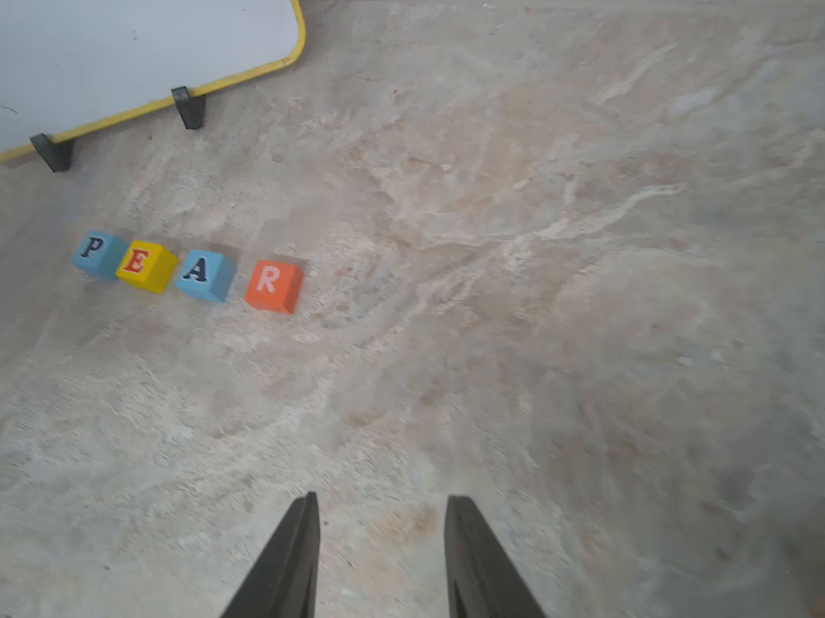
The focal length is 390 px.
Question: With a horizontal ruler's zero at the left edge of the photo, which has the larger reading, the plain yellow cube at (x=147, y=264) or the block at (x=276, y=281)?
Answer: the block

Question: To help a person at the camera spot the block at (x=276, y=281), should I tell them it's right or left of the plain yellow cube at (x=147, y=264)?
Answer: right

